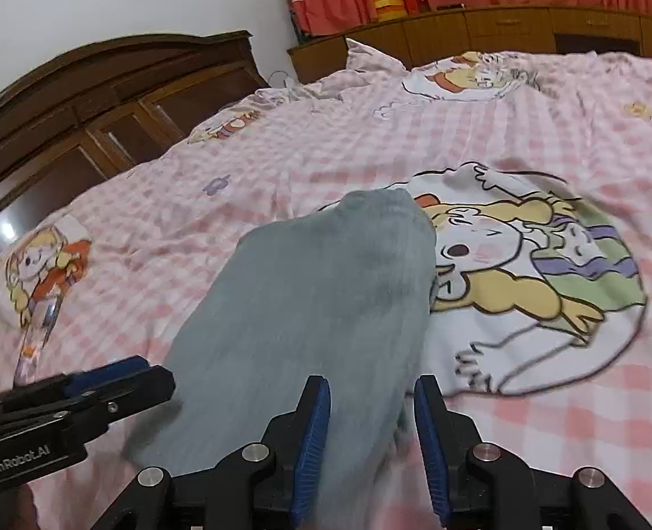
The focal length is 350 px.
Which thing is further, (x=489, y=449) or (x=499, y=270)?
(x=499, y=270)

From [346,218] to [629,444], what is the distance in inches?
8.17

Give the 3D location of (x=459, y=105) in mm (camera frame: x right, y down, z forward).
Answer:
(205, -263, 500)

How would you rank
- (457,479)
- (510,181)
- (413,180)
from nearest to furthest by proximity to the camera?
(457,479) → (510,181) → (413,180)

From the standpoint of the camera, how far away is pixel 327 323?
180 mm

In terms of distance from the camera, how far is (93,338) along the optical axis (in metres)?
0.336

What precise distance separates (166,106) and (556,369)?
1.429 metres

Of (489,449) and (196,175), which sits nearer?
(489,449)

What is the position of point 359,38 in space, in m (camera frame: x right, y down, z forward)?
(0.162, -1.437, 1.902)

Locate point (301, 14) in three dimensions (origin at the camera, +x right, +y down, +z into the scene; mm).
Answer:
(-232, -1727, 1994)

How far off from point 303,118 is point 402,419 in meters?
0.746

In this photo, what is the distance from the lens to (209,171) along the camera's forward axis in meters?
0.637

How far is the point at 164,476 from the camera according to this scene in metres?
0.068

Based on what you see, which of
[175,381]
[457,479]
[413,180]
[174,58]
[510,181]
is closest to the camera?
[457,479]

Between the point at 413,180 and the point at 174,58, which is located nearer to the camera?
the point at 413,180

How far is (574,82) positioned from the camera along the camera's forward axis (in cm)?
43.3

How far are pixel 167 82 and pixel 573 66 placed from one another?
1427 mm

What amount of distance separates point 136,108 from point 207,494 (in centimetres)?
135.9

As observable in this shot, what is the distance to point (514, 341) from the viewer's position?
169 millimetres

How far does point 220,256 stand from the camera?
414mm

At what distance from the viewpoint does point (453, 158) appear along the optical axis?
37.0 cm

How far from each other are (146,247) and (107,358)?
24.6 cm

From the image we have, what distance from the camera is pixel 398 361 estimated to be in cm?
14.8
